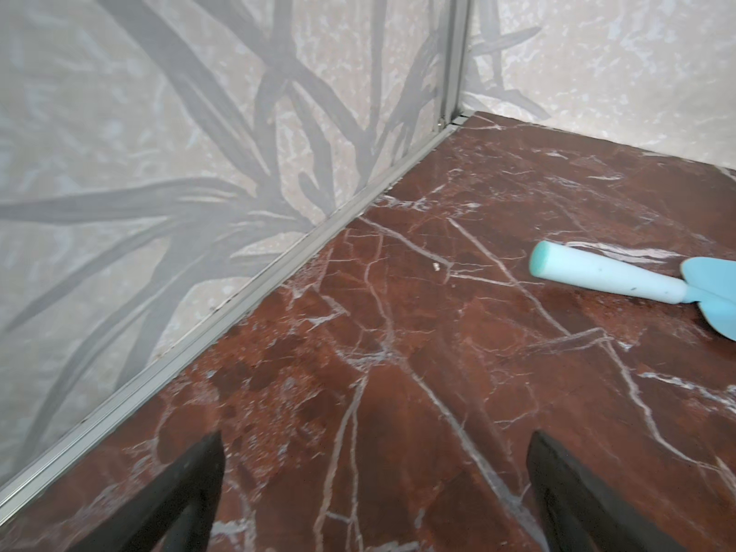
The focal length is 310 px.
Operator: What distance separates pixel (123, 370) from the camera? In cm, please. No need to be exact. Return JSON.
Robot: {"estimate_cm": 26}
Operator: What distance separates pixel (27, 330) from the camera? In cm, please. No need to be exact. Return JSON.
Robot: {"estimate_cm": 21}
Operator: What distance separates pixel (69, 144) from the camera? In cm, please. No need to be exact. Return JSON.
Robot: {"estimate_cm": 19}
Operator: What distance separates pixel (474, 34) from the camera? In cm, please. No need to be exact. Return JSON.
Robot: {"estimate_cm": 43}
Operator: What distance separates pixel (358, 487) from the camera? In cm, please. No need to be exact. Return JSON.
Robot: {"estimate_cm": 17}
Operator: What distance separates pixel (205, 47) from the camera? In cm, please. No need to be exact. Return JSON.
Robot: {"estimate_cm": 22}
